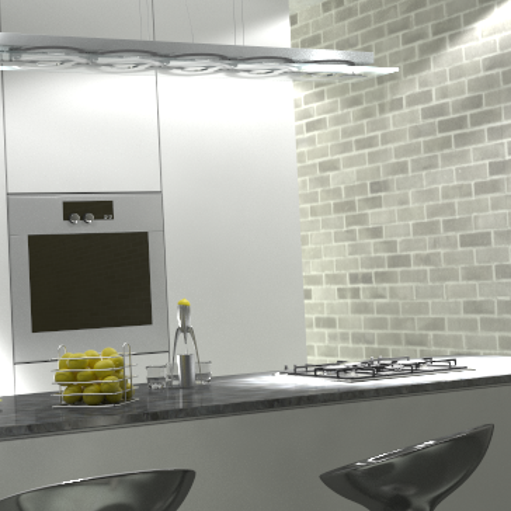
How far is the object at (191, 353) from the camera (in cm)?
404.1
